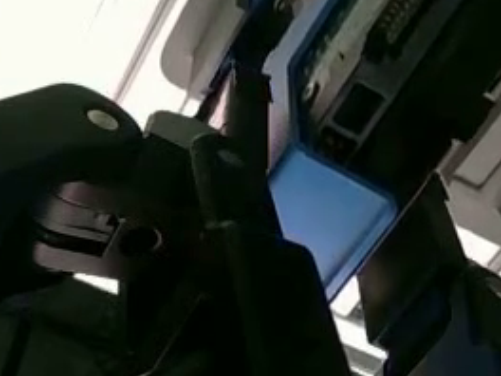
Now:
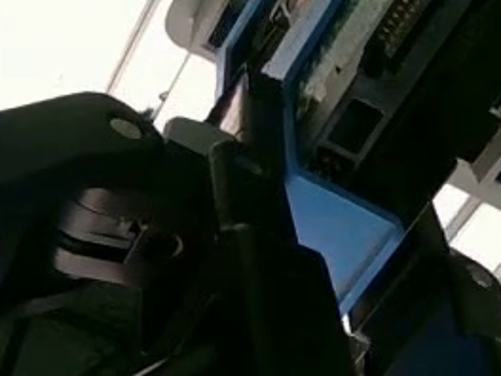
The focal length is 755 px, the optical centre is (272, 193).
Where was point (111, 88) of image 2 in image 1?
hidden
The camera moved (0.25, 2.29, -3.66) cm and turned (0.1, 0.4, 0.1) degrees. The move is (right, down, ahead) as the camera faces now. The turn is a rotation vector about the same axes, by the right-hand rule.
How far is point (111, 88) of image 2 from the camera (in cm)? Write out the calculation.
In image 1: hidden, so can't triangulate
Estimated depth ≈ 33.1 cm
